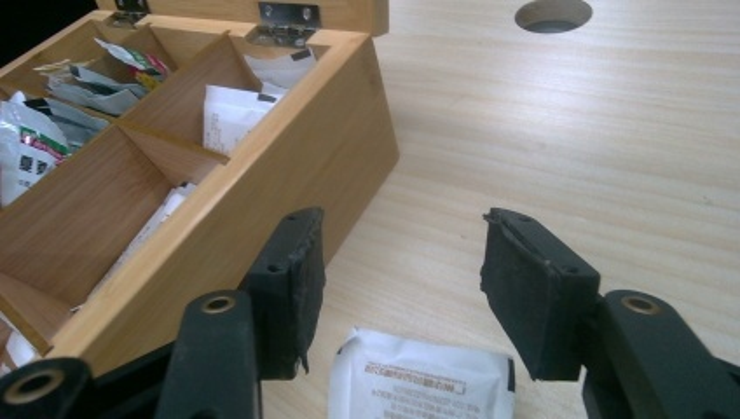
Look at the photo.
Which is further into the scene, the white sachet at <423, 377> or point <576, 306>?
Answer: white sachet at <423, 377>
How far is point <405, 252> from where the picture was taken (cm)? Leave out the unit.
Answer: 17.6
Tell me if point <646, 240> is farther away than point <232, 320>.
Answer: Yep.
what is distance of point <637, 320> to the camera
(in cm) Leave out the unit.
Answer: 6.1
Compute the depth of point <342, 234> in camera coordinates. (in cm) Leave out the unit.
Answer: 18.5
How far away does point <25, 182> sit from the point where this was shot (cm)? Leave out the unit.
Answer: 17.5
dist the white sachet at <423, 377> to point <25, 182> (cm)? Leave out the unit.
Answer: 19.7
